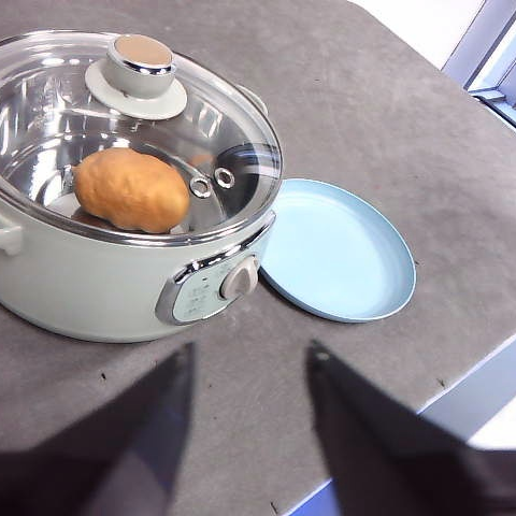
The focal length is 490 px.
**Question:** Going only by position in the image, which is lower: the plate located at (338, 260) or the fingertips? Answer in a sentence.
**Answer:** The fingertips are lower in the image.

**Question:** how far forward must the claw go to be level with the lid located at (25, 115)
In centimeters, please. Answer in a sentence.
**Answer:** Depth-wise, along the approach, the lid located at (25, 115) lies in front of the fingers by 28 cm.

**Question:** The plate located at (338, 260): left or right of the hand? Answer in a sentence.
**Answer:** In this image, the plate located at (338, 260) sits on the gripper's right.

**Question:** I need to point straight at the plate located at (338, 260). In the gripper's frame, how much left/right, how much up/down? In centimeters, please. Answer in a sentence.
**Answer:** To line the gripper up with the plate located at (338, 260) in its own frame, it should move 10 cm to the right and 12 cm down.

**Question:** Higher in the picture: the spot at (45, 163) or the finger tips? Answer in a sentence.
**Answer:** The spot at (45, 163) is higher in the picture.

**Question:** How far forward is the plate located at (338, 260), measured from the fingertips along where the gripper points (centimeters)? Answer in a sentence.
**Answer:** The gripper's remaining advance to be level with the plate located at (338, 260) is 39 cm.

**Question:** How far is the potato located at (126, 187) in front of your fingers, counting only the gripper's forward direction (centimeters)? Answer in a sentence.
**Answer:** The approach-axis offset between the TCP and the potato located at (126, 187) is 25 cm.

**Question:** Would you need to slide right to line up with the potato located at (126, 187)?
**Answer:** no

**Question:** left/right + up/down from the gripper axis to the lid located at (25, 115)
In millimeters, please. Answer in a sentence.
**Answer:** In the gripper's own frame, pointing the fingers straight at the lid located at (25, 115) calls for a shift of 175 mm to the left and 43 mm up.

